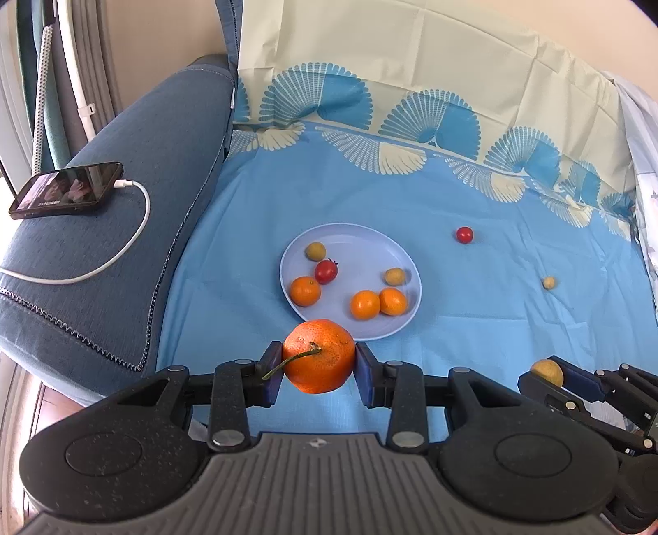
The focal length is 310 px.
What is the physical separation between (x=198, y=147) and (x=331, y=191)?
248 mm

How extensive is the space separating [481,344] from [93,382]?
1.556 ft

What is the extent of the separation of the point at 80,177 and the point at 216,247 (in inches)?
8.67

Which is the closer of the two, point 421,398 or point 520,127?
point 421,398

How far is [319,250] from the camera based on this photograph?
43.4cm

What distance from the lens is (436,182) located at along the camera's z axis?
2.007 ft

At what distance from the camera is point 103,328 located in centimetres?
23.0

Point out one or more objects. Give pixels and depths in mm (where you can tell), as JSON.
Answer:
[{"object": "pale blue plate", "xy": [395, 247], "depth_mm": 455}, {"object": "stem", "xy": [295, 358]}, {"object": "blue cloth", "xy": [473, 312], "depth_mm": 423}, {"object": "blue armrest", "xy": [103, 255], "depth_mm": 241}, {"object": "small yellow fruit", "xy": [548, 282], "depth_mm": 464}, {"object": "phone", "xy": [66, 189], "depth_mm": 242}]

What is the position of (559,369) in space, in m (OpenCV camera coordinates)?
(0.162, 0.064, 0.154)

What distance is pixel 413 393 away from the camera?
82 millimetres

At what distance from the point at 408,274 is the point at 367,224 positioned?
0.403ft

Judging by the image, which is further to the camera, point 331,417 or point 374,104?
point 374,104

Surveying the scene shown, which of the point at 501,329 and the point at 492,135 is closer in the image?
the point at 501,329

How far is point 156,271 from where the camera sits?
0.341 m

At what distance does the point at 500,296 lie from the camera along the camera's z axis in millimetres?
447

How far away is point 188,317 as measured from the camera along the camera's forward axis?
35.0cm

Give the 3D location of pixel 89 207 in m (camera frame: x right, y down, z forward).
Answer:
(-0.233, -0.068, 0.237)

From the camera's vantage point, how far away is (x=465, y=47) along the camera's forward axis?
501 mm
